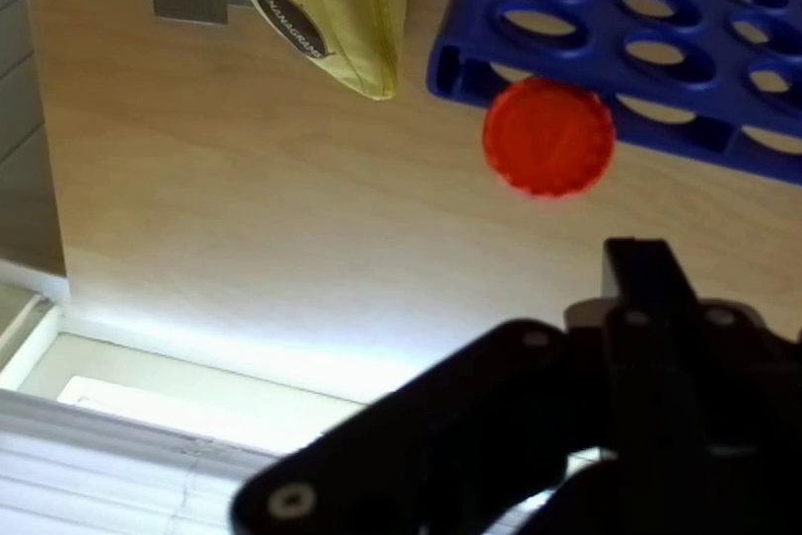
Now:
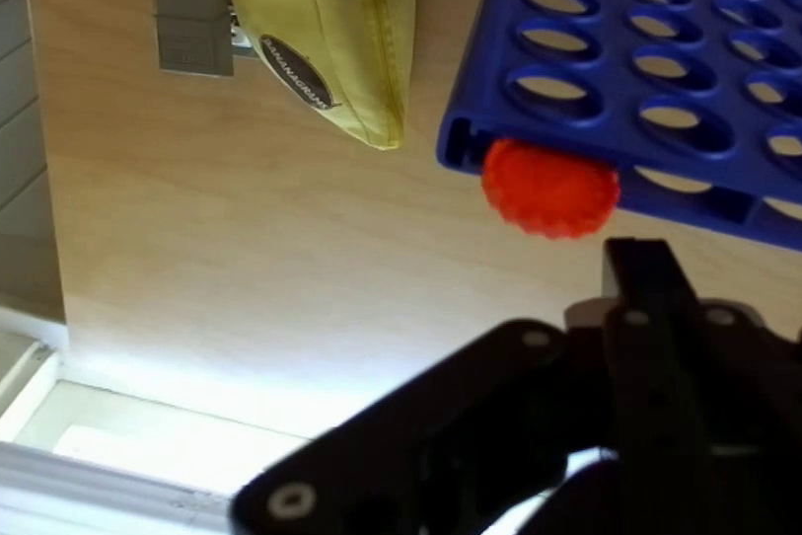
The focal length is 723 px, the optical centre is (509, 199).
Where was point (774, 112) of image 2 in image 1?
[758, 48]
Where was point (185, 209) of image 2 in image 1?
[183, 161]
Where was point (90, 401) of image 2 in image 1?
[92, 352]
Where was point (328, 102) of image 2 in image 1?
[323, 51]
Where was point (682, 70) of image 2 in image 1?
[669, 10]
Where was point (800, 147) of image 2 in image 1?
[782, 84]
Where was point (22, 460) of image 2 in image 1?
[26, 408]
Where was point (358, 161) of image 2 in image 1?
[353, 112]
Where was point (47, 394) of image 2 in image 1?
[50, 345]
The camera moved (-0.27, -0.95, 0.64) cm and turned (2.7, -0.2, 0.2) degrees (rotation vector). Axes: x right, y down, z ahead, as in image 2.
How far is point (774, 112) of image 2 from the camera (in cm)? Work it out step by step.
Same point in image 1: (758, 48)
Lens distortion: small
With the camera's turn undone = (758, 48) rotated by (-2.7, 0.2, -0.2) degrees = (758, 82)
Disparity in y = 82 − 112 = -30 px
Pixels from centre = 82 − 199 = -117 px
Depth = (focal length × move down − pixels from centre × move ahead) ÷ disparity = (723 × (-0.95) − (-117) × 0.64) ÷ (-30) = (-686.85 − (-74.88)) ÷ (-30) = -611.97 ÷ (-30) = 20.4 cm
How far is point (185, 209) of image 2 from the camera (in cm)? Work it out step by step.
Same point in image 1: (183, 161)
Lens distortion: small
With the camera's turn undone = (183, 161) rotated by (-2.7, 0.2, -0.2) degrees = (186, 196)
Disparity in y = 196 − 209 = -13 px
Pixels from centre = 196 − 199 = -3 px
Depth = (focal length × move down − pixels from centre × move ahead) ÷ disparity = (723 × (-0.95) − (-3) × 0.64) ÷ (-13) = (-686.85 − (-1.92)) ÷ (-13) = -684.93 ÷ (-13) = 52.7 cm
